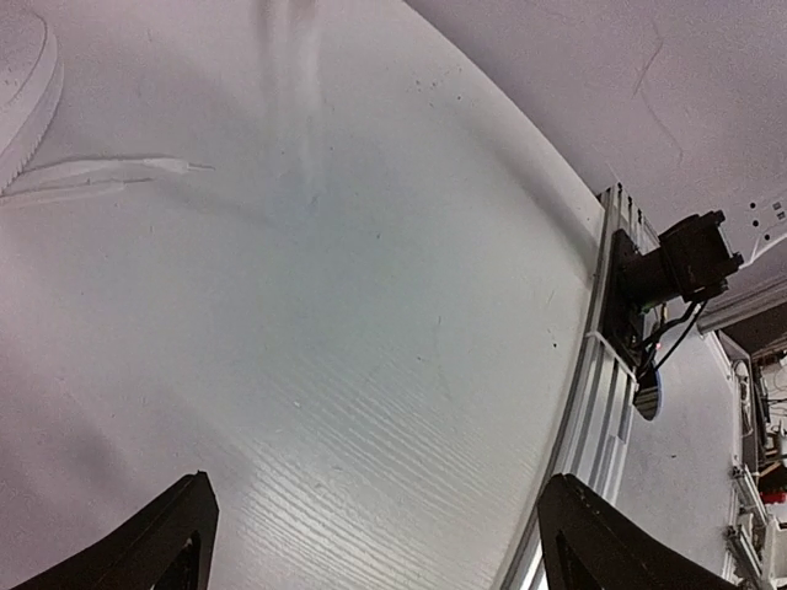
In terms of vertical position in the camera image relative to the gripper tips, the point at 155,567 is further down.
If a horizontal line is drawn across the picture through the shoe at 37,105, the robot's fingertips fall below it.
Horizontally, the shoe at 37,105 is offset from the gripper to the left.
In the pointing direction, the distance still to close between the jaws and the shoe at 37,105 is 0.13m.
